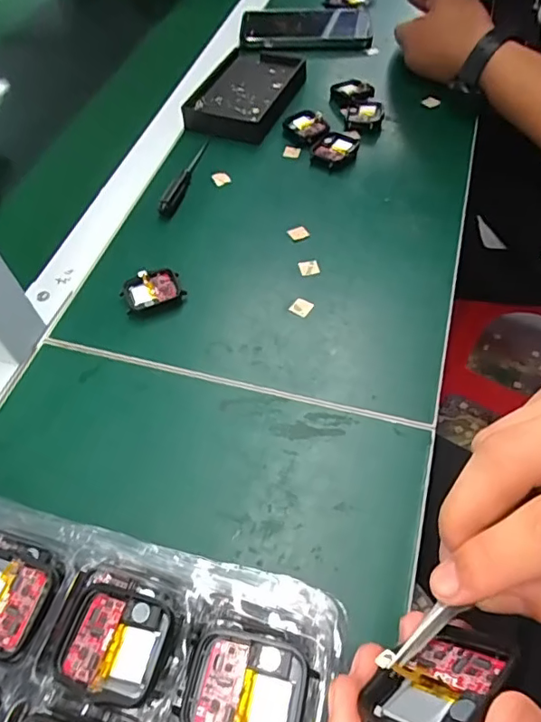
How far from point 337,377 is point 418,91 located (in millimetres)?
388

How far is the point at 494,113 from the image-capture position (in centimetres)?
53.5

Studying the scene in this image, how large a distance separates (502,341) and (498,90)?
3.112ft

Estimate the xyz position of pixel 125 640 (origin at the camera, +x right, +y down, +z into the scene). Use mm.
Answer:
(-58, 111, 198)

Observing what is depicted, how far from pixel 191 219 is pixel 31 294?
6.08 inches

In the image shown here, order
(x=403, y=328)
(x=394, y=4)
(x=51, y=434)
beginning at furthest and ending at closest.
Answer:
(x=394, y=4), (x=403, y=328), (x=51, y=434)

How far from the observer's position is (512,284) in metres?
0.726

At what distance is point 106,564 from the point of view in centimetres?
22.0

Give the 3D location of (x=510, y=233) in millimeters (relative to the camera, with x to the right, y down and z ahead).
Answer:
(314, -166, 679)

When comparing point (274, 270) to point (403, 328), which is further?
point (274, 270)

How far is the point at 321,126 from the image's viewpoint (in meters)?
0.529

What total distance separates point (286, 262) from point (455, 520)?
30.1 centimetres

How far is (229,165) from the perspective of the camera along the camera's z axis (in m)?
0.511

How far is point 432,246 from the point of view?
445mm

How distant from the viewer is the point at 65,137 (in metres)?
1.403

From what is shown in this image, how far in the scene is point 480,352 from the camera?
4.316 feet

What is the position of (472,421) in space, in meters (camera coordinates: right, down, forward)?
(0.466, 0.139, 1.179)

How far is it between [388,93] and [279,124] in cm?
12.7

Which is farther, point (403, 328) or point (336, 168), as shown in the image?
point (336, 168)

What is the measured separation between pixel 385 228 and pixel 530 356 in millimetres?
1020

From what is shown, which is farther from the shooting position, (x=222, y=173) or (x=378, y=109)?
(x=378, y=109)

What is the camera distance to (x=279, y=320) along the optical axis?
40.0 centimetres

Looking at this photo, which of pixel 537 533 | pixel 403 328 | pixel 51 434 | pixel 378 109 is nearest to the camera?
pixel 537 533
